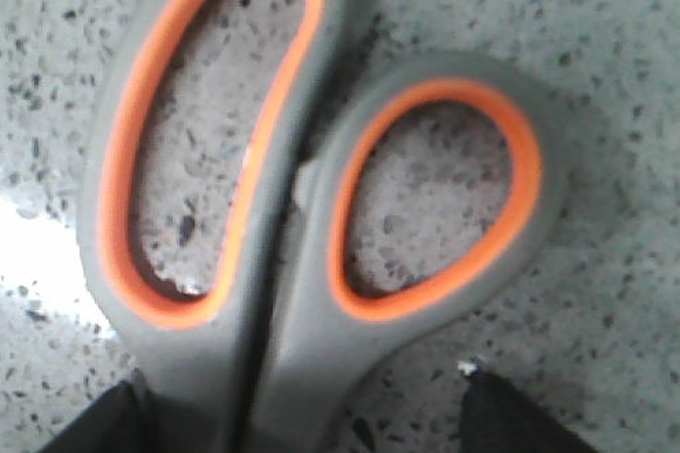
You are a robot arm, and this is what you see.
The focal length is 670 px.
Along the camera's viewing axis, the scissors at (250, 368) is 12 centimetres out.
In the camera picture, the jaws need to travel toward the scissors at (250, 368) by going up.
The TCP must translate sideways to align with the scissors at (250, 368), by 1 centimetre to the left.
